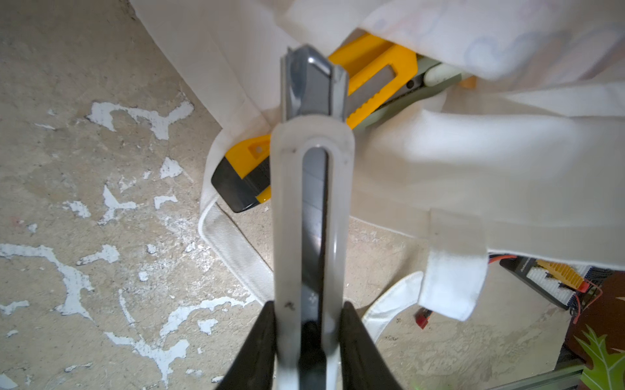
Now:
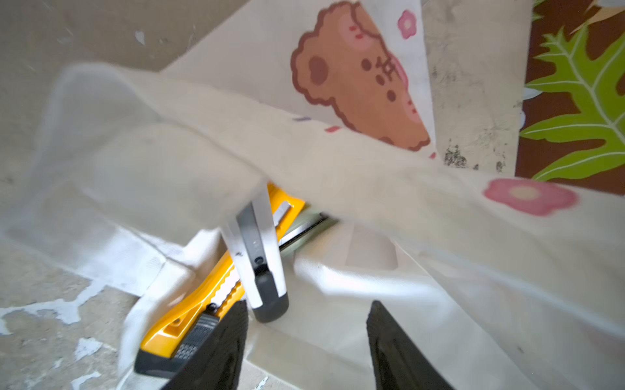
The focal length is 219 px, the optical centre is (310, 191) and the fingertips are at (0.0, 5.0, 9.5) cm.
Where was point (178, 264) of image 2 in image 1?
[254, 106]
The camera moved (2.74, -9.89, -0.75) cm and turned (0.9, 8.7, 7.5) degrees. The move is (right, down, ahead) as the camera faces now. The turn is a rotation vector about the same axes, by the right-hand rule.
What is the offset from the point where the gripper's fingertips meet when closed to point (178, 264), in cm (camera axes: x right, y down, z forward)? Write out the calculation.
Same point in image 1: (254, 106)
Lens distortion: small
With the camera's turn undone = (254, 106) rotated by (-0.9, -8.7, -7.5) degrees = (206, 116)
Parallax in y = 116 - 264 = -148 px
Pixels from centre = 116 - 191 = -75 px
Depth = (focal length * move down - pixels from centre * move ahead) / parallax = (219 * (-9.89) - (-75) * (-0.75)) / (-148) = (-2165.91 - 56.25) / (-148) = -2222.16 / (-148) = 15.0 cm
Right of the camera ~ -9.0 cm
Down from the camera ~ 4.7 cm
Offset = (right, down, depth) - fingertips = (-9.0, 4.7, 15.0) - (0.0, 5.0, 9.5) = (-9.0, -0.3, 5.5) cm
Would closing now pinch that exact spot? no
